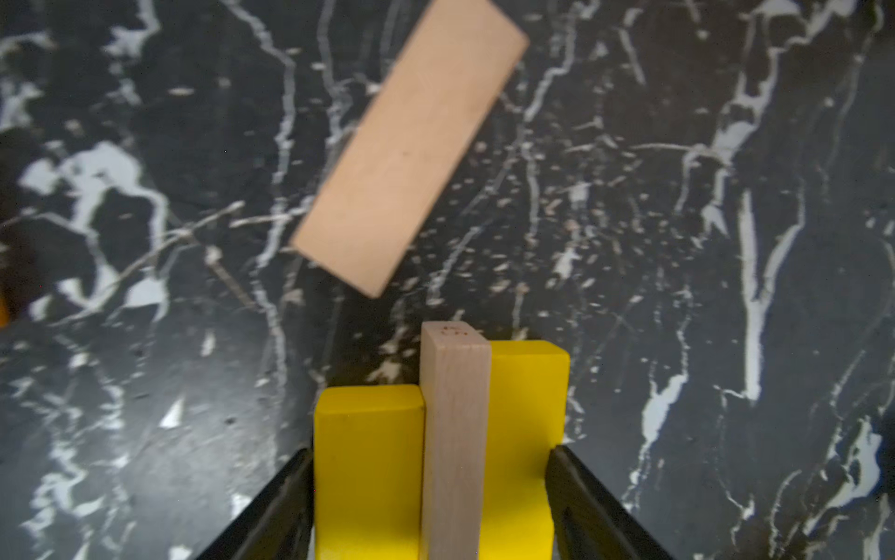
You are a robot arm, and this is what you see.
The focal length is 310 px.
* **claw alignment to the tan plank at 464,47:** 1cm right / 10cm up
* **jaw tips to the tan plank at 464,47 forward along the gripper's axis:** 4cm
